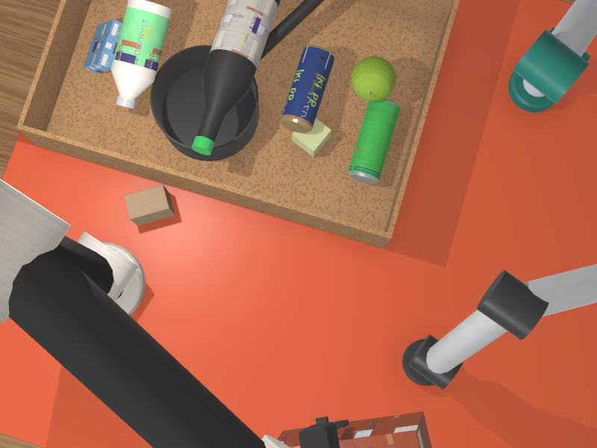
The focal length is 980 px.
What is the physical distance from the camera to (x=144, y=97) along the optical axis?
163.1 centimetres

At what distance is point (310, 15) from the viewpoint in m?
1.651

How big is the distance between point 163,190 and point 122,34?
24.7cm

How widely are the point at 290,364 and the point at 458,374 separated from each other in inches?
10.62

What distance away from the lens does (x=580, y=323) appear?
1577 mm

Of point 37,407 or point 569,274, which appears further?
point 37,407

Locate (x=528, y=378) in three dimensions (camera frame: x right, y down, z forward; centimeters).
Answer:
(36.9, 24.7, 156.5)

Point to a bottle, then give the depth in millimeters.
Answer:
(139, 48), 1485 millimeters

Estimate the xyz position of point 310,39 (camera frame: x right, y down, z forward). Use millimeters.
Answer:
(19, -310, 1645)

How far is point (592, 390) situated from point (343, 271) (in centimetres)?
44.0

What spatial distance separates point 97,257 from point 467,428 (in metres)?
0.651

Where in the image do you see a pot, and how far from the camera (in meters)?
(186, 96), 1.627 meters

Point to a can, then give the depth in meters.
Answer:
(374, 141), 1.565 meters

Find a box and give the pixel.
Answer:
(149,205)

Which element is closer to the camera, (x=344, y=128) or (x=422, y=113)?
(x=422, y=113)

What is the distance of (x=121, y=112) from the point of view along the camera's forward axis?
64.07 inches

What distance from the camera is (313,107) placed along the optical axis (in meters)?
1.538

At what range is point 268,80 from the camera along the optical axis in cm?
163.5

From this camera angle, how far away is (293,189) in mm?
1608

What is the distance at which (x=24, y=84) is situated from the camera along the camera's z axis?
2611mm

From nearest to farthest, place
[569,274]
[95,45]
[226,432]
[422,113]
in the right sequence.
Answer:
[226,432], [569,274], [422,113], [95,45]
